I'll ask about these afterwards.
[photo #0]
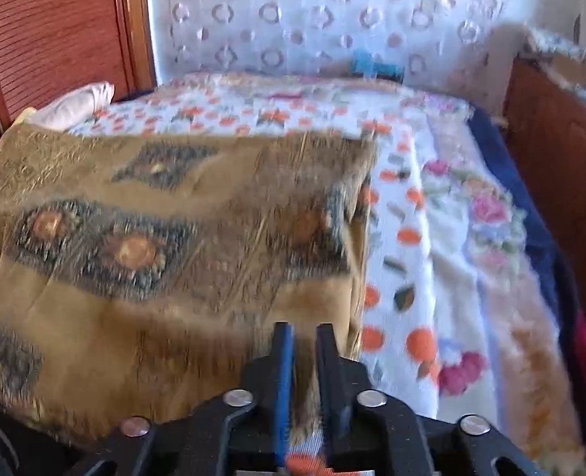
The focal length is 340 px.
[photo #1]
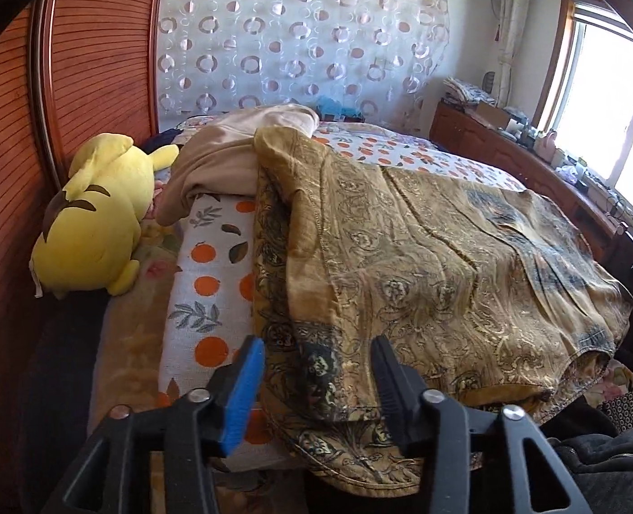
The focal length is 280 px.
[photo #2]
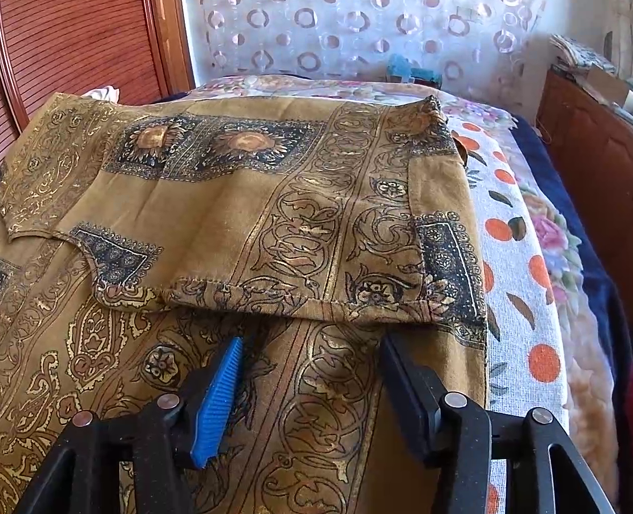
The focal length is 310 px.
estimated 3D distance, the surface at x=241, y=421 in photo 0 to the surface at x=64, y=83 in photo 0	50.6 inches.
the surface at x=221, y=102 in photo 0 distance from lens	20.5 inches.
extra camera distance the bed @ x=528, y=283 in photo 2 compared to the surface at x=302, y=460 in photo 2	2.9 inches.
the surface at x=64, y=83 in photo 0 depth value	35.3 inches.
